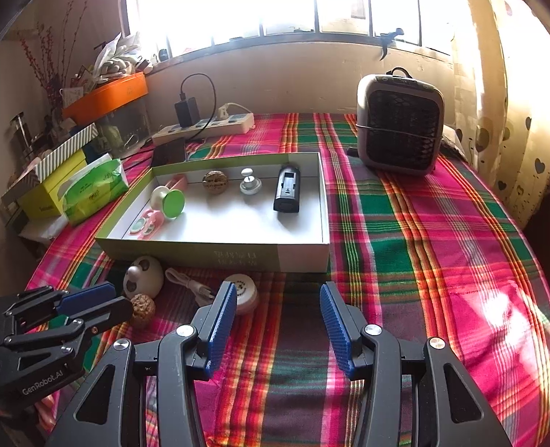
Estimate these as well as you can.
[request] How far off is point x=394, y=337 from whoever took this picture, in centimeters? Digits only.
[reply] 6.8
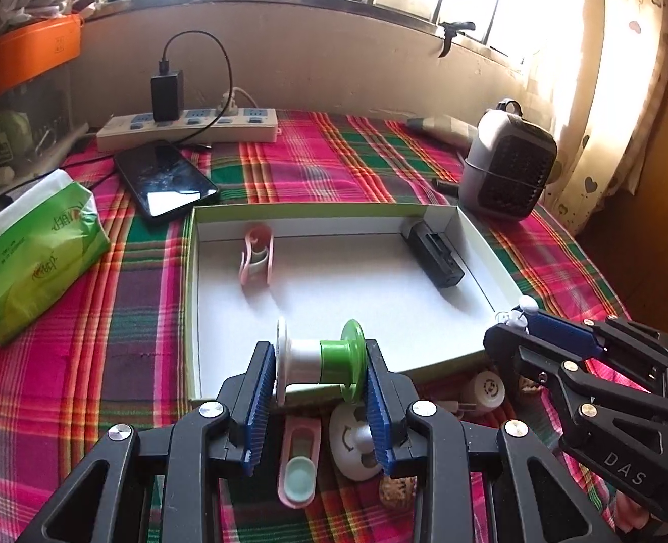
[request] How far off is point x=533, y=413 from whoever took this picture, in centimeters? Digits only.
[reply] 18.6
